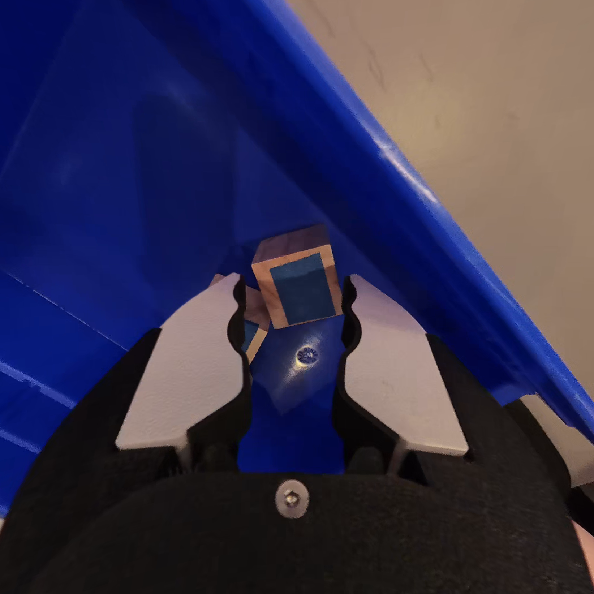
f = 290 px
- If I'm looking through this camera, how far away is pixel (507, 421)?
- 2.6 in
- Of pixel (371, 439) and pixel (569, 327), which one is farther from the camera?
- pixel (569, 327)
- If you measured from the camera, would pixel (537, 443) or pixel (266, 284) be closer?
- pixel (266, 284)
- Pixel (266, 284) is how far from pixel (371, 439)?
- 3.5 in
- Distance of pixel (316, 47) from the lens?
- 2.1 in
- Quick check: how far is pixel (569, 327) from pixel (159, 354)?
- 9.9 in
